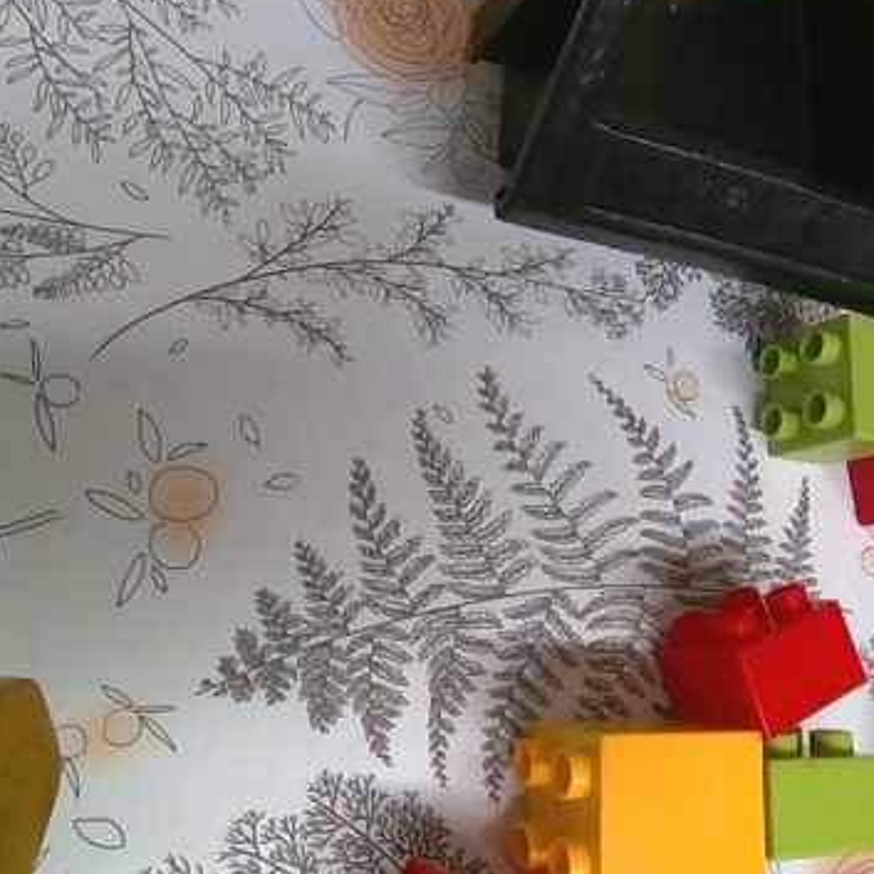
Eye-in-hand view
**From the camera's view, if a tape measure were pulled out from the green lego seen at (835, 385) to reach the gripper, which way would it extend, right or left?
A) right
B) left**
B) left

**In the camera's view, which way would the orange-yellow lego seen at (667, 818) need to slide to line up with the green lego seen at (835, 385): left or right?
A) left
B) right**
B) right

